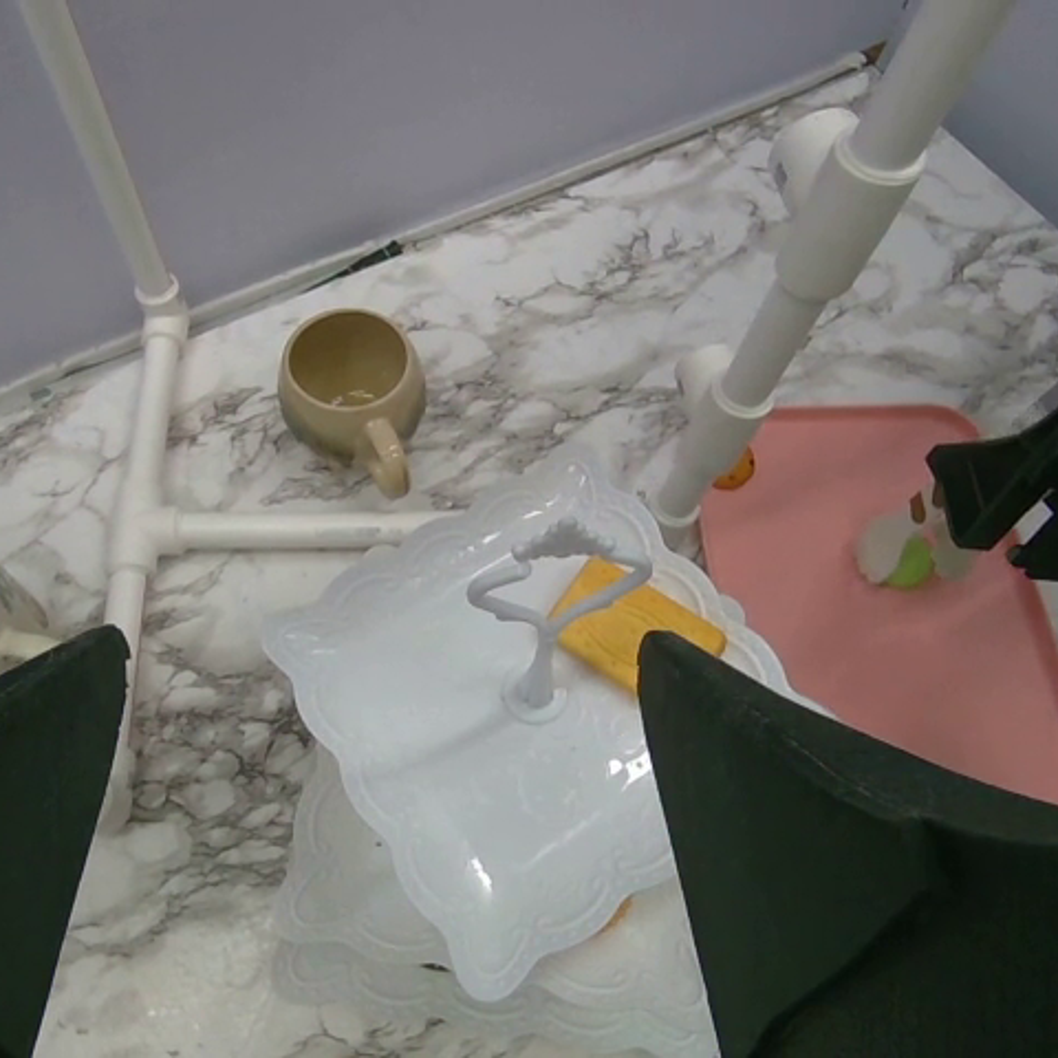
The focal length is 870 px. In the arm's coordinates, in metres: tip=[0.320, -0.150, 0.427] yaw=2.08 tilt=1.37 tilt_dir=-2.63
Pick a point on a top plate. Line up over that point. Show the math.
Top plate: pixel (523, 827)
Spot straight below the gripper: (400, 817)
Offset right in the image: about 0.040 m
Offset up in the image: about -0.004 m
Image right, in the arm's axes = (cos(yaw), sin(yaw)) = (cos(2.08), sin(2.08)) = (-0.487, 0.873)
Image up, in the arm's axes = (-sin(yaw), cos(yaw)) = (-0.873, -0.487)
Move = offset right * image right + offset up * image up = 0.040 * (-0.487, 0.873) + (-0.004) * (-0.873, -0.487) = (-0.016, 0.037) m
Goal = tip + move = (0.320, -0.150) + (-0.016, 0.037) = (0.304, -0.113) m
Length of the move = sqrt((-0.016)^2 + 0.037^2) = 0.040 m
Already lined up (within 0.02 m)? 0.040 >= 0.02, so no
